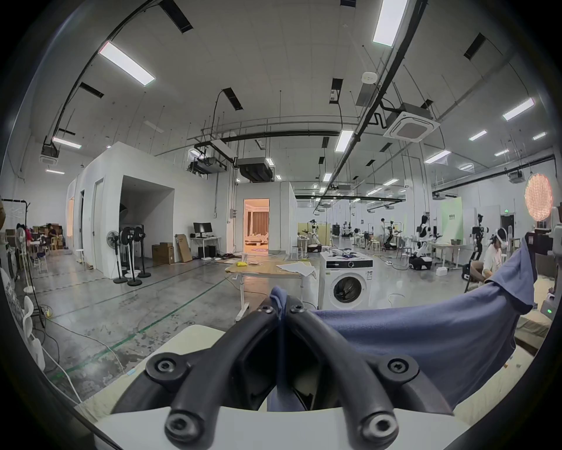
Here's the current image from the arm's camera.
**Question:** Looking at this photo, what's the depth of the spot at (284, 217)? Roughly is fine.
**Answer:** 273 in

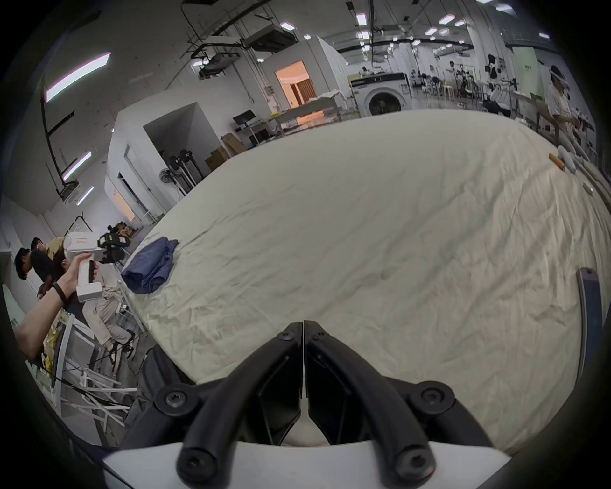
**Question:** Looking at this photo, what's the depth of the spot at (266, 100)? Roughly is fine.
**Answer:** 197 in

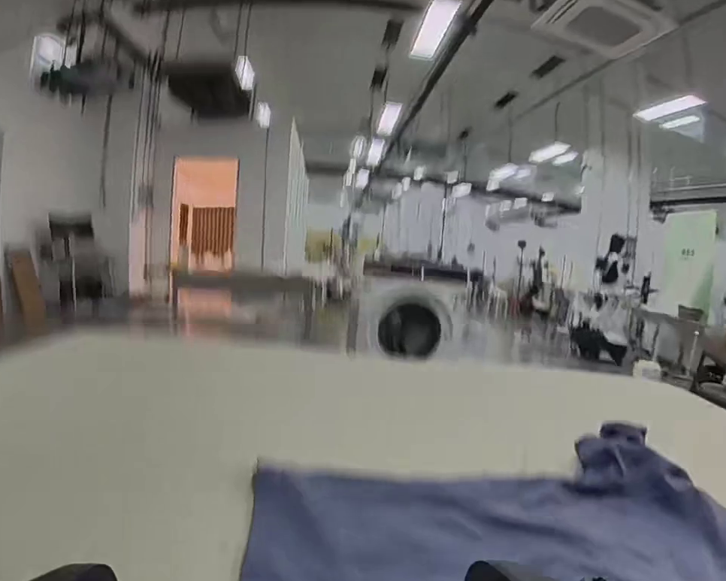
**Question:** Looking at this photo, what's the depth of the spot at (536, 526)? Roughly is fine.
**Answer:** 15 in

